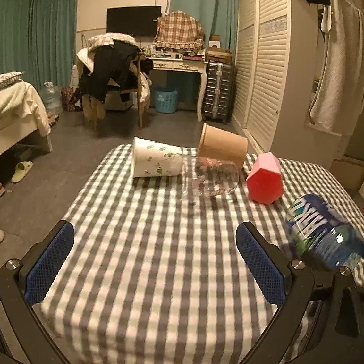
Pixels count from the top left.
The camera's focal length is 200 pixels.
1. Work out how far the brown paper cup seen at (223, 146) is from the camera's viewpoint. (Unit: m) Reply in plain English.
Looking through the camera, the brown paper cup seen at (223, 146) is about 0.325 metres away.
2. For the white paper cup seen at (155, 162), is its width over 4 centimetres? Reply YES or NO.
YES
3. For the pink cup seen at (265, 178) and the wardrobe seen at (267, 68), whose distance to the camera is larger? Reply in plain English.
Of the pink cup seen at (265, 178) and the wardrobe seen at (267, 68), the more distant from the viewpoint is the wardrobe.
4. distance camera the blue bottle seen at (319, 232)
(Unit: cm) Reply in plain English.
Along the camera's viewing axis, the blue bottle seen at (319, 232) is 13.7 centimetres out.
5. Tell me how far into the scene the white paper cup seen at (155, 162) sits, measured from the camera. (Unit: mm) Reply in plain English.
The z-distance from the camera to the white paper cup seen at (155, 162) is 315 millimetres.
